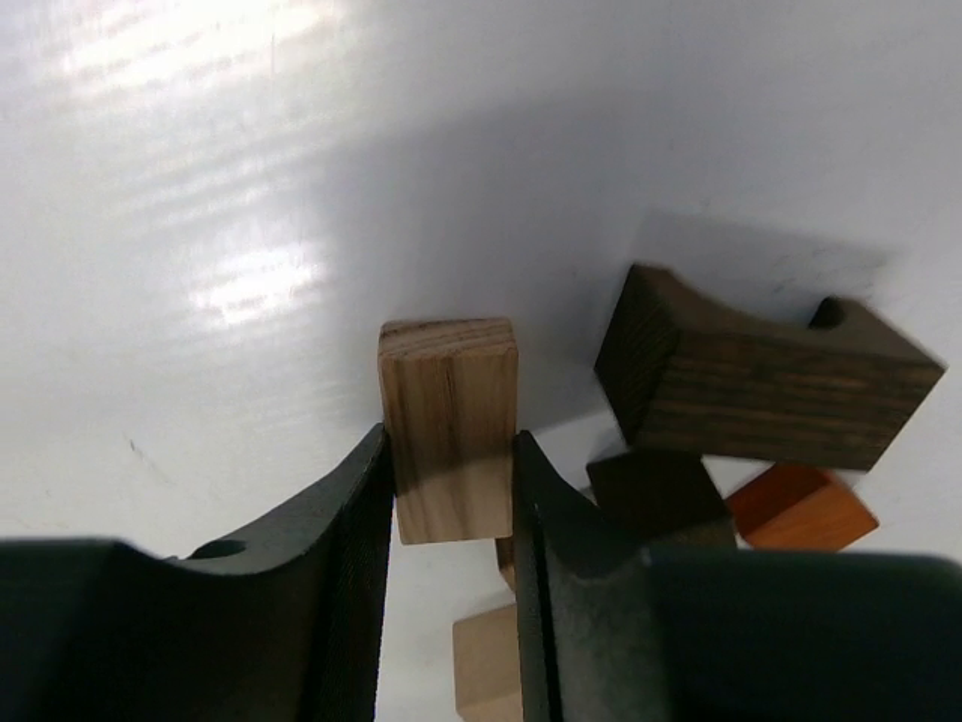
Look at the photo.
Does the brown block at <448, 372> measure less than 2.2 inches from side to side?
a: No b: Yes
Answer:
b
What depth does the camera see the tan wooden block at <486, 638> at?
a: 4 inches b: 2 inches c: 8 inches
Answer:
c
